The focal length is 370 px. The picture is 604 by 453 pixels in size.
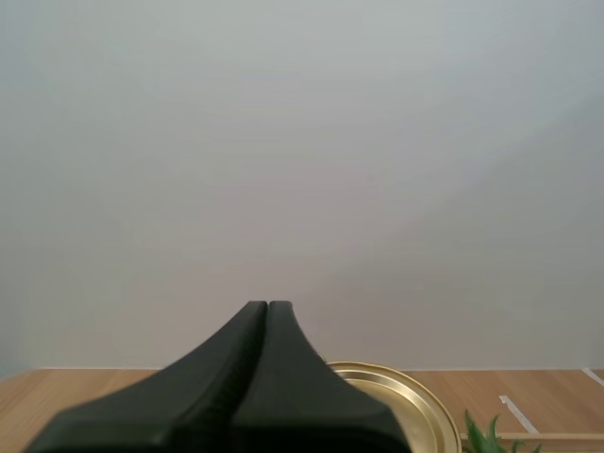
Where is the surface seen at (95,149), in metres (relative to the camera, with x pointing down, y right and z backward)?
(-0.093, -0.259, -0.443)

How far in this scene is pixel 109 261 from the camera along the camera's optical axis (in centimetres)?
47.8

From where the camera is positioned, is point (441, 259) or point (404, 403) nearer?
point (404, 403)

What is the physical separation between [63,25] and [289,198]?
1.054ft

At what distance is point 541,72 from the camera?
0.451 m

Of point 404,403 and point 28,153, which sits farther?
point 28,153

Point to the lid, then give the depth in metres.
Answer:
(401,401), 0.362 metres

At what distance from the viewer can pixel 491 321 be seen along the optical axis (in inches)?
20.78

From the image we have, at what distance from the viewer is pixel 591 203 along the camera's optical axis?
19.50 inches

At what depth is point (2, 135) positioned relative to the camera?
43.3cm

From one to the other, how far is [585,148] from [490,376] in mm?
341

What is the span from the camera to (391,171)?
0.470 meters

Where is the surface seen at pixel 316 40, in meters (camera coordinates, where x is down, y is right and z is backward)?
(-0.217, 0.009, -0.426)

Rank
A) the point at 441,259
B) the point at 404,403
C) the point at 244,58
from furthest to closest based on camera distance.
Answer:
the point at 441,259, the point at 244,58, the point at 404,403

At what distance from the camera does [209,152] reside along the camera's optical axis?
17.81 inches

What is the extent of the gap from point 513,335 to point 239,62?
53.2cm

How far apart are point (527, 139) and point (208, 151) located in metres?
0.407

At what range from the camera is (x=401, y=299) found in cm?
51.3
